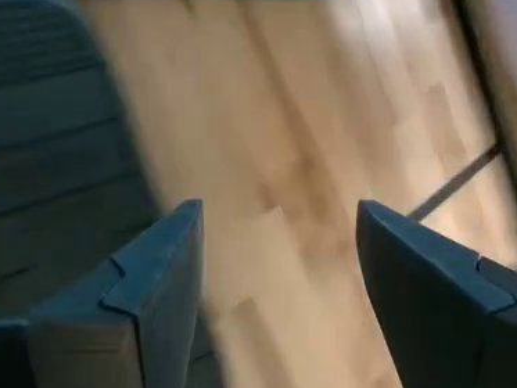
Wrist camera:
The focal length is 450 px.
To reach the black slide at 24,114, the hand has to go left.
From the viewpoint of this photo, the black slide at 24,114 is 0.20 metres away.
